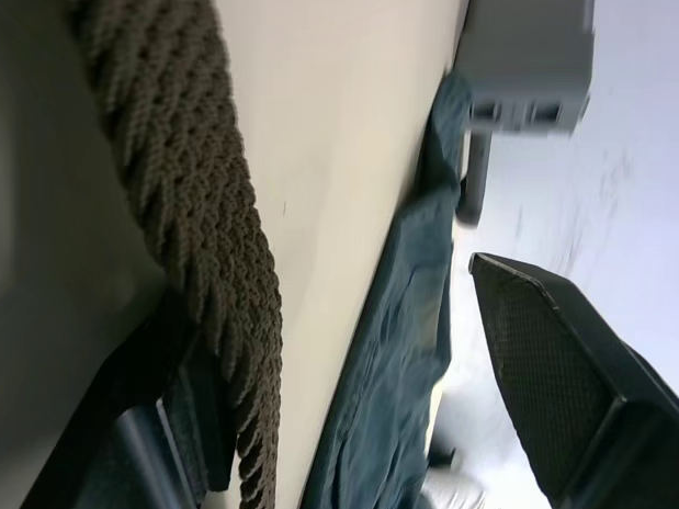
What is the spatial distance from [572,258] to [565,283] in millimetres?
810

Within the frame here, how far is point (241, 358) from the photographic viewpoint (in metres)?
0.06

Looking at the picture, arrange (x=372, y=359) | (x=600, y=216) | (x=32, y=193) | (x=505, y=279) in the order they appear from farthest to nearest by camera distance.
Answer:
(x=600, y=216)
(x=372, y=359)
(x=505, y=279)
(x=32, y=193)

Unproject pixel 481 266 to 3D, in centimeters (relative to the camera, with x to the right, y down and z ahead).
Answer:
(3.0, 0.2, 9.1)

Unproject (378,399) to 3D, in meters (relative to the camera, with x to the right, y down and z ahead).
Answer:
(0.022, 0.082, 0.244)

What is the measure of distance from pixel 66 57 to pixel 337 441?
0.622 feet

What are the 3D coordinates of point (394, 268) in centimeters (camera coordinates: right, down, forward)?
(2.7, 0.7, 21.6)

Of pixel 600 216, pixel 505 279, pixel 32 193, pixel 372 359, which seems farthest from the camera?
pixel 600 216

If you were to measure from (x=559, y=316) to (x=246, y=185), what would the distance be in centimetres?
5.2

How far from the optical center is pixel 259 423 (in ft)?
0.23

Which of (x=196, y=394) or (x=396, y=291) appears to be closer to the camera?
(x=196, y=394)

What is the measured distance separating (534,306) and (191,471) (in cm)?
6.0

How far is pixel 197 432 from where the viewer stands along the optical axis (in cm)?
6.2

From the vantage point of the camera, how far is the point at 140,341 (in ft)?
0.20

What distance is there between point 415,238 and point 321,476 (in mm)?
124

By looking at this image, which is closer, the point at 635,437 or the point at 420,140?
the point at 635,437

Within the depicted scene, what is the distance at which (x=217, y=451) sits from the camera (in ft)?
0.21

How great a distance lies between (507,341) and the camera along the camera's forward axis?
0.08 m

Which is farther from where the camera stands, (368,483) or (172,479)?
(368,483)

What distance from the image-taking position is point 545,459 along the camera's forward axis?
6.8 centimetres

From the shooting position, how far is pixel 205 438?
0.06 metres

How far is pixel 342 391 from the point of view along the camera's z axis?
20.1cm

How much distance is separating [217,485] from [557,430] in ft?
0.17
